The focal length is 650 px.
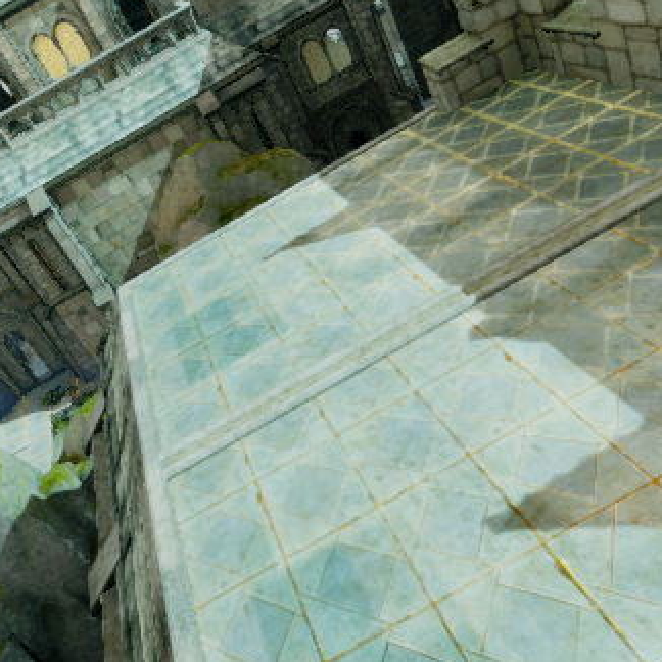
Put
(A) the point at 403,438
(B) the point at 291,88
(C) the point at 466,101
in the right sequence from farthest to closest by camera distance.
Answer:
(B) the point at 291,88
(C) the point at 466,101
(A) the point at 403,438

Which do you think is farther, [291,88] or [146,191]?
[291,88]

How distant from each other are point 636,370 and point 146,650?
226 inches

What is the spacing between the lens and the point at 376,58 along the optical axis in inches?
1006

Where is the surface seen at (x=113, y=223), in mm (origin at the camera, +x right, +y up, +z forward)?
(-8205, 4066, 23252)

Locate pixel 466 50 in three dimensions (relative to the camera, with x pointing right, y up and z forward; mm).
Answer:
(2307, 4972, 11588)

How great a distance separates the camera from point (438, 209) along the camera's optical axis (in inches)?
389

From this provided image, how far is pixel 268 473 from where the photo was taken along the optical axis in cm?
728

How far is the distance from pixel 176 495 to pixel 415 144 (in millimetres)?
7427

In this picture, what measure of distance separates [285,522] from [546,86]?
8.62 meters

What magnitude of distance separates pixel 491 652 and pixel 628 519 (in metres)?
1.46

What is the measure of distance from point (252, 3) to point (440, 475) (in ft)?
74.4

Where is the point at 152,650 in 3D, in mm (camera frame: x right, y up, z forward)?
(-1915, -3293, 7004)

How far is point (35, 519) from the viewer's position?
1629 centimetres

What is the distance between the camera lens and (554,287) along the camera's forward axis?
7.83 m

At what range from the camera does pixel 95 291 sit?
23534 mm

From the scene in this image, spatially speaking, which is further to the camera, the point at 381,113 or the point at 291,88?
the point at 381,113

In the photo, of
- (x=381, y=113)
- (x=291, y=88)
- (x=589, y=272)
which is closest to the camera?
(x=589, y=272)

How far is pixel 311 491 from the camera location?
690 centimetres

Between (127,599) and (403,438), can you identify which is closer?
(403,438)

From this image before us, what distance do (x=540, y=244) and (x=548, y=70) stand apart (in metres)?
5.06

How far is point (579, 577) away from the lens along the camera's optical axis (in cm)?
549

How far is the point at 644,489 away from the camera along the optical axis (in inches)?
229
